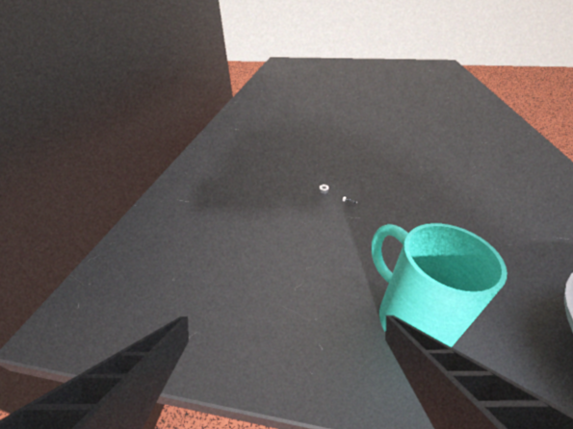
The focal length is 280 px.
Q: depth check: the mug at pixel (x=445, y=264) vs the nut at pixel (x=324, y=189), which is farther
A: The nut is further away.
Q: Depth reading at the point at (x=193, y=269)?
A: I'd estimate 327 millimetres.
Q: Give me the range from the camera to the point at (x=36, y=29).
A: Estimated at 430 millimetres.
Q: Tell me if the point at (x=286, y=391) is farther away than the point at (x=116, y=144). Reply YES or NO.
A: NO
